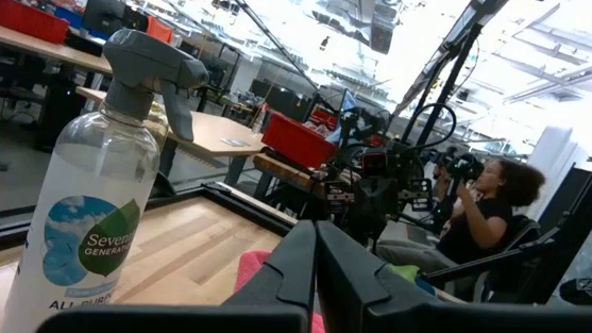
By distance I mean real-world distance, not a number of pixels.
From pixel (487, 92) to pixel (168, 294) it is 6.0 metres.
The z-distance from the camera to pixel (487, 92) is 5.4 metres.
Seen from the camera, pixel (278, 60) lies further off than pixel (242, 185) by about 3.0 metres.
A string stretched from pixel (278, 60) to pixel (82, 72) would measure 3.1 metres.
